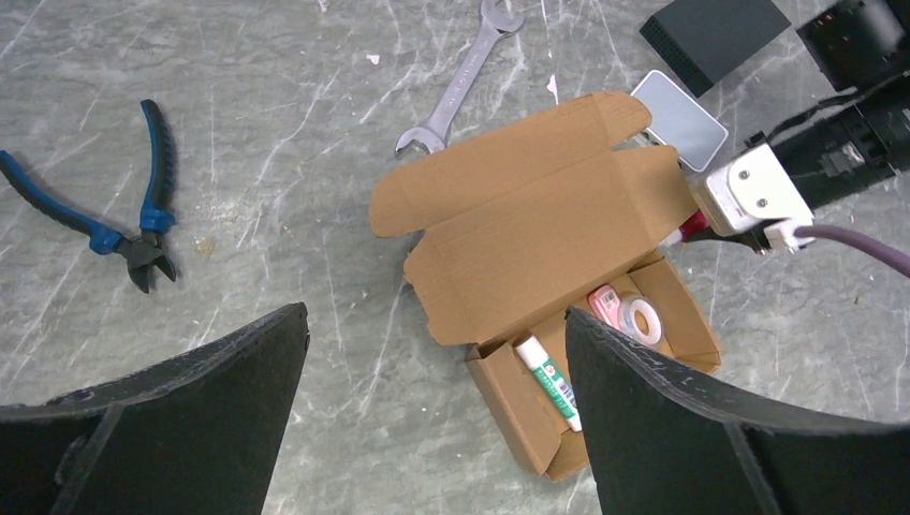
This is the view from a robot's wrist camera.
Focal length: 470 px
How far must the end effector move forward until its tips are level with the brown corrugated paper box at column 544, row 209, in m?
0.174
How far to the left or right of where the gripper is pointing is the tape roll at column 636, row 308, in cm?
right: 16.4
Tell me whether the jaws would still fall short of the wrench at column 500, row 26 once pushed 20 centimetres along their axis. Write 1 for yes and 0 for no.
1
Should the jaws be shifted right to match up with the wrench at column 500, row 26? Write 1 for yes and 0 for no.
1
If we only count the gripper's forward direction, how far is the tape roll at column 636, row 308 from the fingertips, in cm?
14.3
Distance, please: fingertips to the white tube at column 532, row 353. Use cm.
23.6
